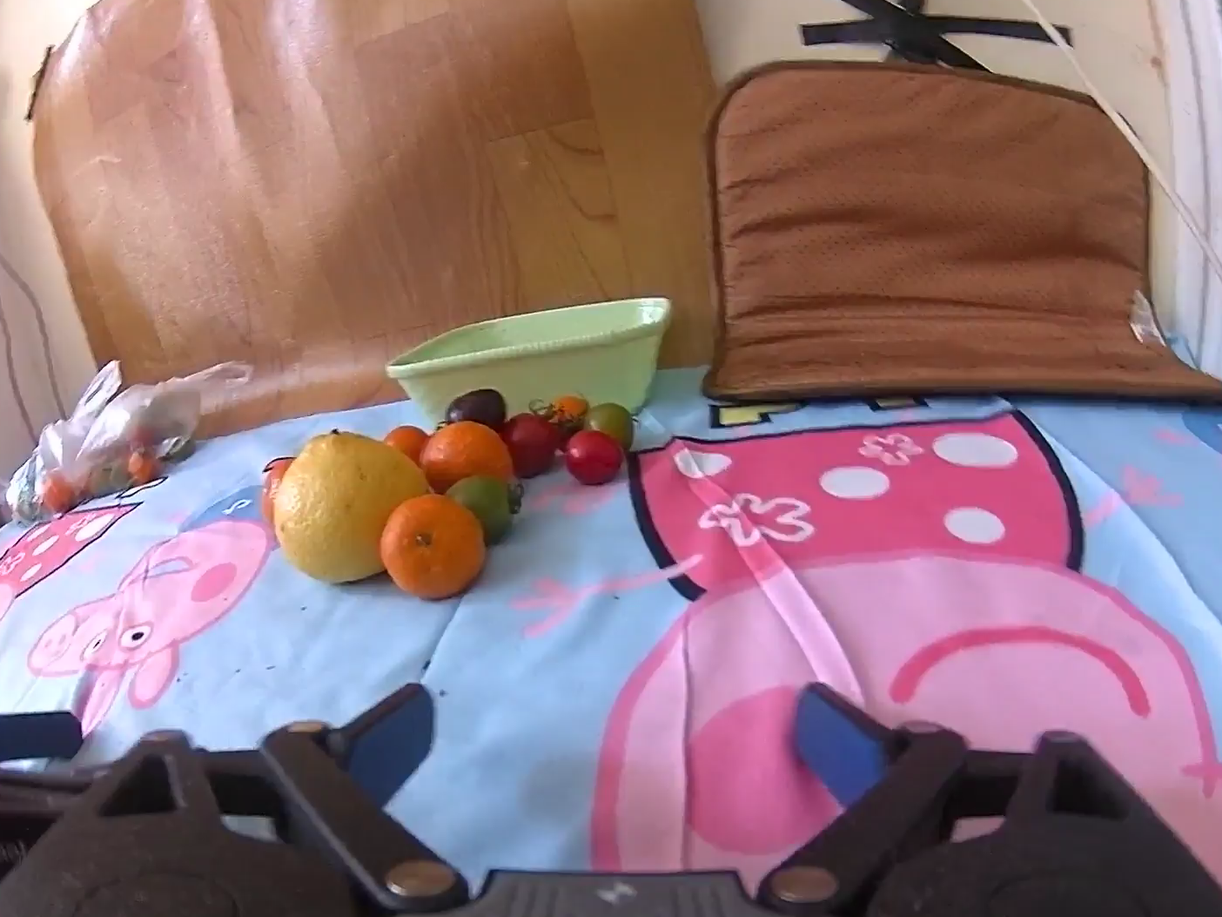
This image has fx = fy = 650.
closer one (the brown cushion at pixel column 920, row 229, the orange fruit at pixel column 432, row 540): the orange fruit
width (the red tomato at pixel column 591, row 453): 1.0 inches
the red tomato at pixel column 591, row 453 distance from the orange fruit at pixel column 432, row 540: 3.7 inches
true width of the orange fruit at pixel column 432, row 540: 1.5 inches
